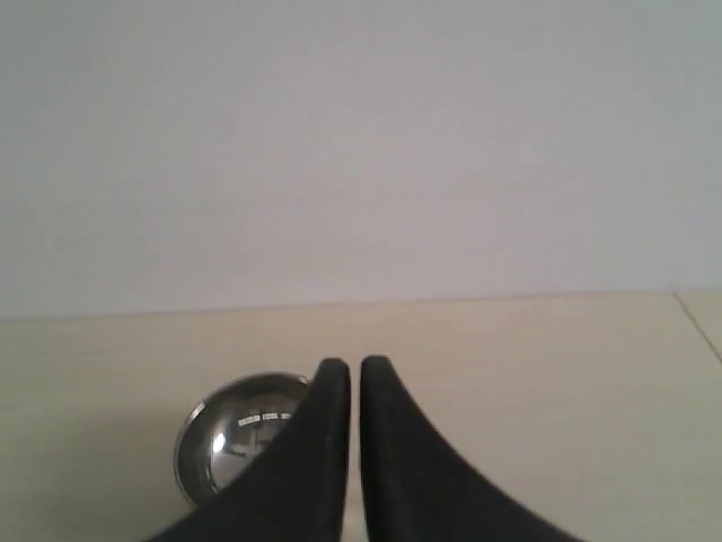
Query: How far does the camera sit from pixel (519,427)? No need to be exact. Don't use digits.
Result: Twenty-one inches.
Query: I want to know how far pixel (605,150) is from the camera. No need to be exact. Don't use digits.
Result: Twenty-one inches.
Query: Q: distance between pixel (586,461) and pixel (519,137)? No need to be exact. Don't use digits.
Result: Twelve inches.
Query: Check whether the distance from the camera to pixel (53,494) is below 40 inches.
Result: Yes.
Query: Give me the depth of pixel (355,430). No need to be exact. Don't use digits.
Result: Twenty inches.
